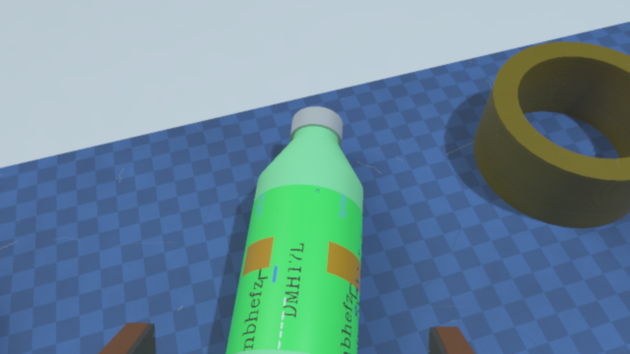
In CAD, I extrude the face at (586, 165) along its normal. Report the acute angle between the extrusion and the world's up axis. about 0 degrees
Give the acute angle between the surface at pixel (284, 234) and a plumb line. about 77 degrees
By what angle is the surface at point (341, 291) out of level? about 45 degrees
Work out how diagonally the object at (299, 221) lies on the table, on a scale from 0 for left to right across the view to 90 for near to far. about 85 degrees
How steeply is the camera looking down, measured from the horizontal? about 55 degrees
